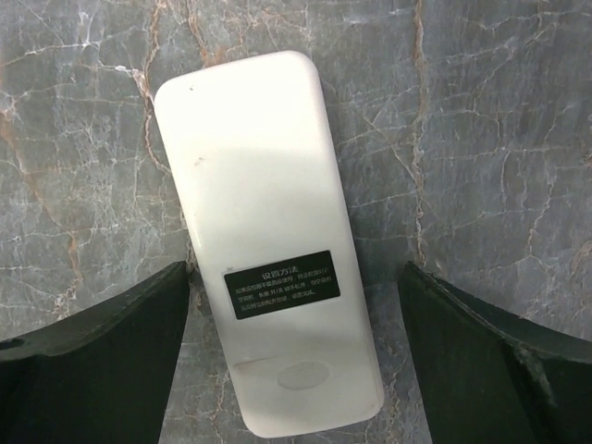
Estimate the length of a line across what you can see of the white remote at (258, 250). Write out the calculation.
Actual span ≈ 5.2 cm
Edge pixels: (199, 264), (350, 229)
Apparent span = √((350 - 199)² + (264 - 229)²) = 155 px
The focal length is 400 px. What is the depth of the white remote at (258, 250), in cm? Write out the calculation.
Depth = focal length · actual span / apparent span = 400 · 5.2 / 155 = 13.4 cm
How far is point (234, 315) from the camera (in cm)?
13.7
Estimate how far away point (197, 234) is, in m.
0.132
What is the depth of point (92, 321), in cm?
8.9
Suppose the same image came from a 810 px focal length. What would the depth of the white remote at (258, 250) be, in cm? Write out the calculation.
Depth = focal length · actual span / apparent span = 810 · 5.2 / 155 = 27.2 cm
